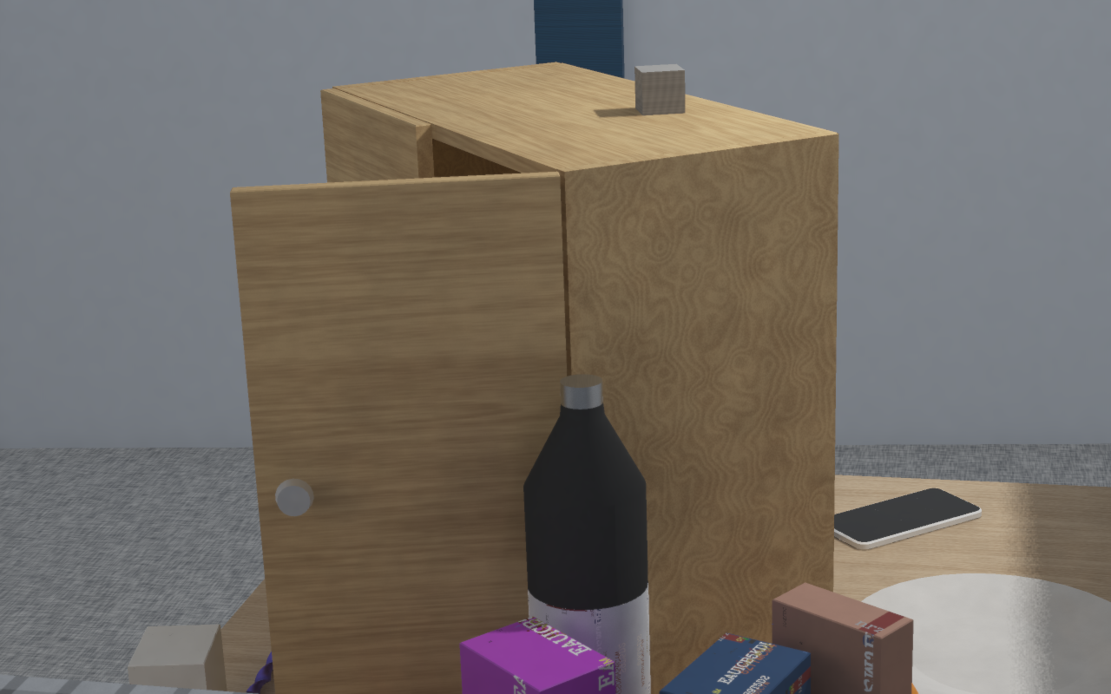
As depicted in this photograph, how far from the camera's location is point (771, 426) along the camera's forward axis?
4.655 feet

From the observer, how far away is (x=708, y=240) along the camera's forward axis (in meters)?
1.348

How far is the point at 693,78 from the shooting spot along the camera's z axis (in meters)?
4.140

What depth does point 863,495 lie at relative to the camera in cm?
185.6

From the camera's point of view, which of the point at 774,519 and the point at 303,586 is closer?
the point at 303,586

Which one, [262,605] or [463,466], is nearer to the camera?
[463,466]

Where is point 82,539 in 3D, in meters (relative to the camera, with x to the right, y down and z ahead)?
(-1.051, 0.427, 3.983)

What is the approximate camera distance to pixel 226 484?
427.0 cm

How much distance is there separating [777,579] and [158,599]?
2.439 meters

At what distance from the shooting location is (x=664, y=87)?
148.1 centimetres

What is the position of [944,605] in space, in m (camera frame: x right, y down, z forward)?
(0.344, 0.228, 1.584)

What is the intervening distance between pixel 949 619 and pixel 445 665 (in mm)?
469

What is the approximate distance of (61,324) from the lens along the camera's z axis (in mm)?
4451

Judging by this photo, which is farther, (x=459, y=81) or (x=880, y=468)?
(x=880, y=468)

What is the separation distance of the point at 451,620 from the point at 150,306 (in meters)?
3.201

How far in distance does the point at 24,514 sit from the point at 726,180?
3141 mm

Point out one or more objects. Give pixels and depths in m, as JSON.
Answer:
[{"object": "plate", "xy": [1002, 635], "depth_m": 1.536}, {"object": "phone", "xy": [902, 518], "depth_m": 1.775}]

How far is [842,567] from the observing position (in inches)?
66.48
